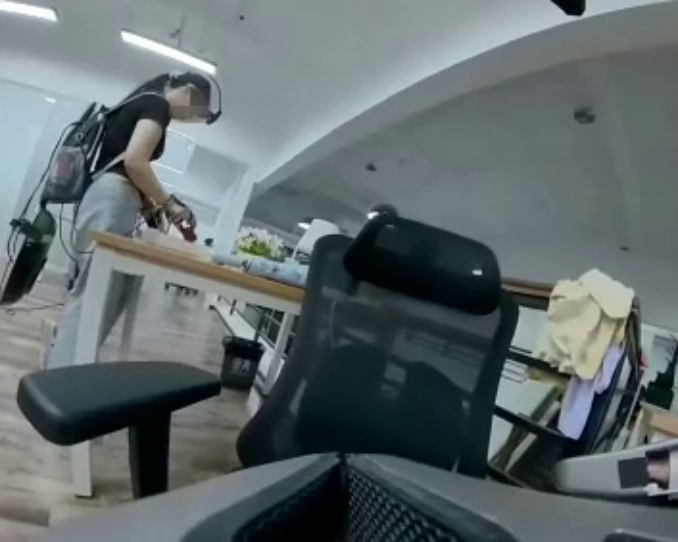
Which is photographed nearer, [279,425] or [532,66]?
[279,425]

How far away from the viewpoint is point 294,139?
3600 mm

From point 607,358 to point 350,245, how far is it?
2.265 feet

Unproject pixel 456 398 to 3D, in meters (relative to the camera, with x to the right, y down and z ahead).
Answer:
(0.235, 0.251, 0.512)

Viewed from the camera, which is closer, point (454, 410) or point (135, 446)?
point (135, 446)

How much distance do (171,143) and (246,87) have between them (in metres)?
1.37

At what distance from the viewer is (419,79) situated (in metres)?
1.61

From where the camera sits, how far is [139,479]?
0.23 metres

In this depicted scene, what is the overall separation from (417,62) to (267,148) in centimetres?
344.3

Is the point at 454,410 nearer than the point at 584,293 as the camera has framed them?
Yes

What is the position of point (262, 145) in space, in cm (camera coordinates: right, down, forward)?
(-125.3, -208.2, 458.7)

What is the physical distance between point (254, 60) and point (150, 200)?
3.59 metres

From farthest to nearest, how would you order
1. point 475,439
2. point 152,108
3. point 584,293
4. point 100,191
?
point 152,108
point 100,191
point 584,293
point 475,439

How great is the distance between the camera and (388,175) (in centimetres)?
501.6

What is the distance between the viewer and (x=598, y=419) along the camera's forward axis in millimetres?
489

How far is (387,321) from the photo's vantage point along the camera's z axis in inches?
23.69

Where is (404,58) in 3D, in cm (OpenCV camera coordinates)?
(46.3, -159.0, 191.5)

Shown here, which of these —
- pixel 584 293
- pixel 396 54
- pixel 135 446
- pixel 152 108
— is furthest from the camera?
pixel 396 54

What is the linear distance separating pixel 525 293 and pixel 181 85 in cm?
163.5

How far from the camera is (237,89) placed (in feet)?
13.16

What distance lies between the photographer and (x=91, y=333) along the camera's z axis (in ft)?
1.85

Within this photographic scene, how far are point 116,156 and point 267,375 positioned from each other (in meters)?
1.62

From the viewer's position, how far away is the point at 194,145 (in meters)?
4.17
